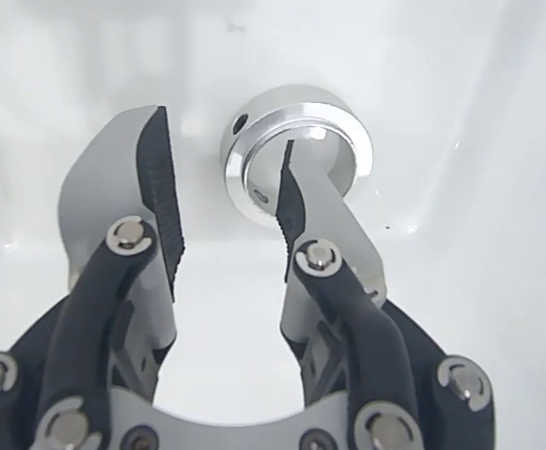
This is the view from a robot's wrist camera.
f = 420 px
The spot at pixel x=153, y=294 appears at a camera distance of 9 centimeters.
The spot at pixel x=433, y=205 appears at a camera distance of 18 centimeters.
The spot at pixel x=430, y=59 appears at a camera distance of 14 centimeters.
The spot at pixel x=11, y=414 appears at a camera distance of 7 centimeters.
The spot at pixel x=25, y=136 appears at a camera distance of 12 centimeters.
The spot at pixel x=327, y=111 appears at a camera distance of 13 centimeters.
The range from the camera to the spot at pixel x=449, y=121 is 16 centimeters.
